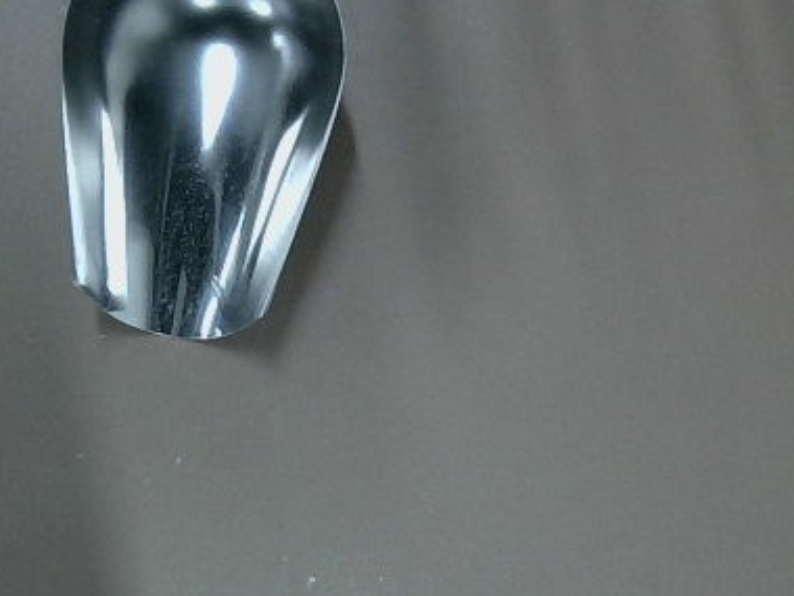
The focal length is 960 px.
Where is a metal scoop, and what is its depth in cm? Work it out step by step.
Pixel: (203, 47)
Edge pixels: (63, 83), (341, 83)
Size in pixels = 341 - 63 = 278 px
Actual size: about 9.8 cm
Depth = focal length * actual size / size in pixels = 960 * 9.8 / 278 = 33.8 cm
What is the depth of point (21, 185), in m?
0.366
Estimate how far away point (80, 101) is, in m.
0.342
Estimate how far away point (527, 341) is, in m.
0.378
